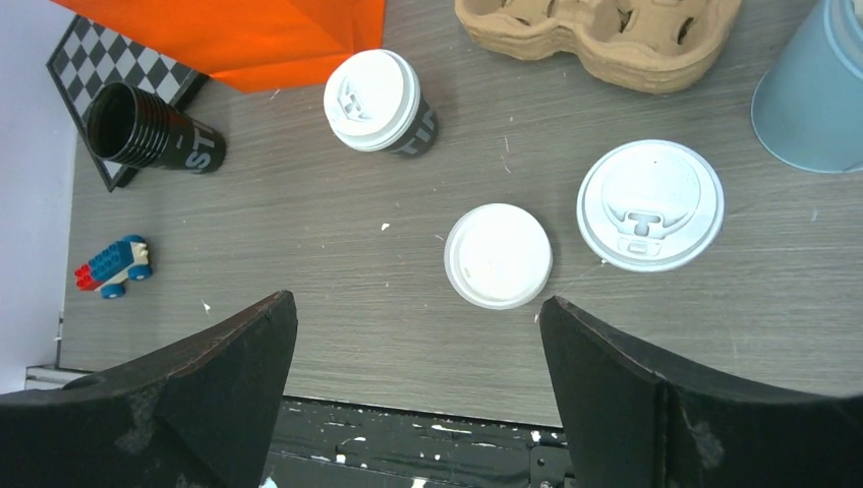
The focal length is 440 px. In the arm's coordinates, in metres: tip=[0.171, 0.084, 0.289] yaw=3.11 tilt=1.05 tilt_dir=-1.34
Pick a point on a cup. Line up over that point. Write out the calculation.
Cup: pixel (382, 116)
Where the gripper would land: (545, 302)
Gap right in the picture ≈ -0.113 m
Gap up in the picture ≈ 0.156 m
Picture right, in the arm's axes = (cos(yaw), sin(yaw)) = (cos(3.11), sin(3.11)) = (-1.000, 0.032)
Picture up, in the arm's axes = (-sin(yaw), cos(yaw)) = (-0.032, -1.000)
Move = gap right × picture right + gap up × picture up = -0.113 × (-1.000, 0.032) + 0.156 × (-0.032, -1.000) = (0.108, -0.160) m
Goal = tip + move = (0.171, 0.084) + (0.108, -0.160) = (0.279, -0.076) m
Length of the move = √(0.108² + (-0.160)²) = 0.193 m
Already lined up (within 0.02 m)? 0.193 ≥ 0.02, so no
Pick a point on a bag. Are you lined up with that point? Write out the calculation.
Bag: pixel (268, 45)
Where the gripper would land: (545, 302)
Gap right in the picture ≈ -0.250 m
Gap up in the picture ≈ 0.258 m
Picture right, in the arm's axes = (cos(yaw), sin(yaw)) = (cos(3.11), sin(3.11)) = (-1.000, 0.032)
Picture up, in the arm's axes = (-sin(yaw), cos(yaw)) = (-0.032, -1.000)
Move = gap right × picture right + gap up × picture up = -0.250 × (-1.000, 0.032) + 0.258 × (-0.032, -1.000) = (0.242, -0.266) m
Goal = tip + move = (0.171, 0.084) + (0.242, -0.266) = (0.413, -0.182) m
Length of the move = √(0.242² + (-0.266)²) = 0.360 m
Lined up (within 0.02 m)? 0.360 ≥ 0.02, so no
